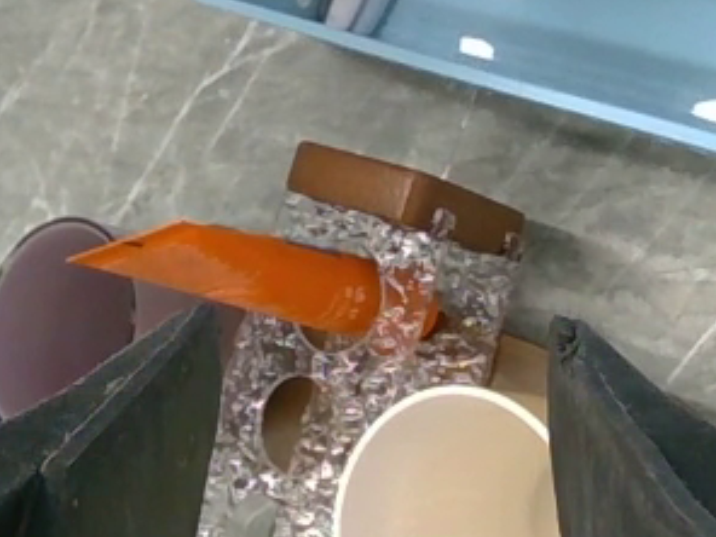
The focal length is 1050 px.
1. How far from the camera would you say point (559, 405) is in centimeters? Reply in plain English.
Estimated at 12.6 cm.
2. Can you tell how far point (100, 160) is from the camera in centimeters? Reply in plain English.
Around 59.0 cm.
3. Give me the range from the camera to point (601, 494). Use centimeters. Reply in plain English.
Approximately 9.9 cm.
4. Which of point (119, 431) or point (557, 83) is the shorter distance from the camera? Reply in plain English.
Going with point (119, 431).
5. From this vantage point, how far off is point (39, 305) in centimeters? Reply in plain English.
45.0 cm, roughly.
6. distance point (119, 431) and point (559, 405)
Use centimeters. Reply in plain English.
Close to 5.3 cm.
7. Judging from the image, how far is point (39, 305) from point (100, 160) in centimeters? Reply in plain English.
Around 16.0 cm, point to point.
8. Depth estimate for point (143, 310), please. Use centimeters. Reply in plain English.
Looks like 46.3 cm.
